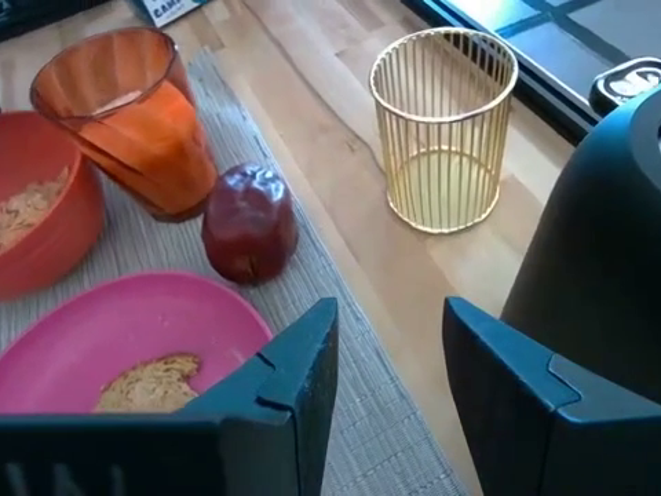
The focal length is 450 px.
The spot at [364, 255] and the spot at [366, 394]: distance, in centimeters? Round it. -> 9 centimetres
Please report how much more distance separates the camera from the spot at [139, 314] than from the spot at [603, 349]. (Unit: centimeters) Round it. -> 16 centimetres
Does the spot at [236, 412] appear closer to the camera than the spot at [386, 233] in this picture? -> yes
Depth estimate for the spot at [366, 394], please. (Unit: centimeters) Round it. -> 26 centimetres
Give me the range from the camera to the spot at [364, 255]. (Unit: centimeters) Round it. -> 31 centimetres
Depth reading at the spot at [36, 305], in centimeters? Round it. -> 33 centimetres
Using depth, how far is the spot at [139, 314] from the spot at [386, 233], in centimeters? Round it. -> 18 centimetres
